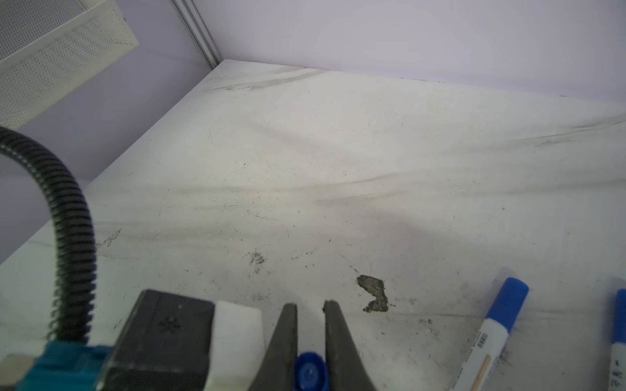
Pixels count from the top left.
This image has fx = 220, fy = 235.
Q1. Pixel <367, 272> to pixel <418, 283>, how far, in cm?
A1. Around 4.2 cm.

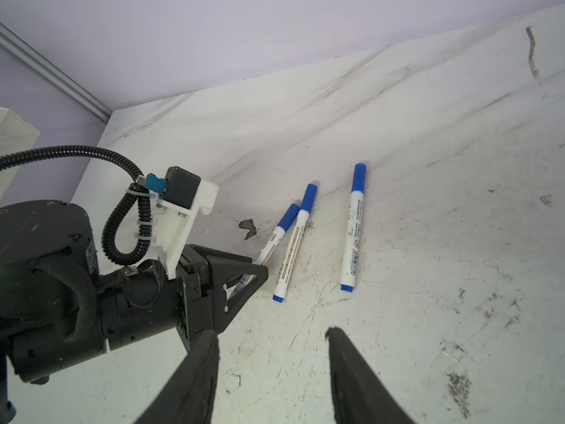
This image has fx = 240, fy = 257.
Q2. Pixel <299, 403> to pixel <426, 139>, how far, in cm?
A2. Around 29.6 cm.

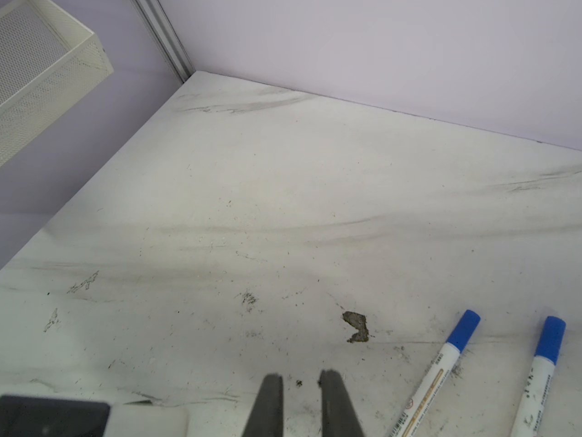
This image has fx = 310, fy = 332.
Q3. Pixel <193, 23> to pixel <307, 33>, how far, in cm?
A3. Around 25.5 cm.

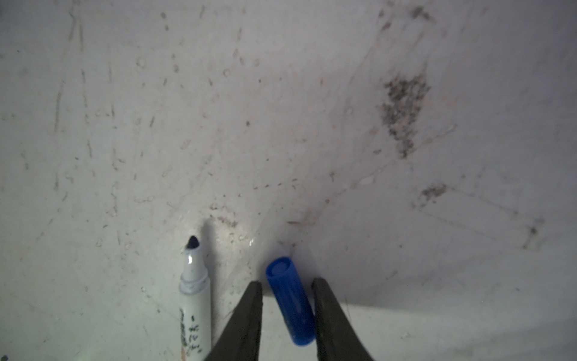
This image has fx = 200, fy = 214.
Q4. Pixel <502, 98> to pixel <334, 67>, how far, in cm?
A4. Around 5.9 cm.

